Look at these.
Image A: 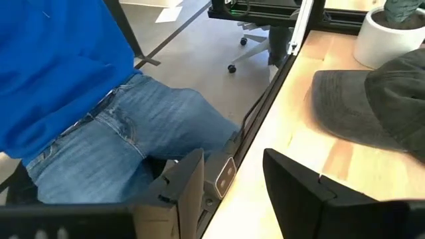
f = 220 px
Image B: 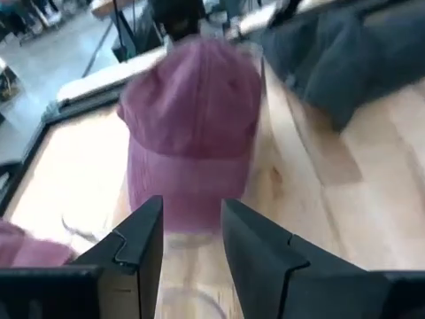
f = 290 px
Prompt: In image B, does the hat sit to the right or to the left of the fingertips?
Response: left

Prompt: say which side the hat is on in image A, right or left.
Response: right

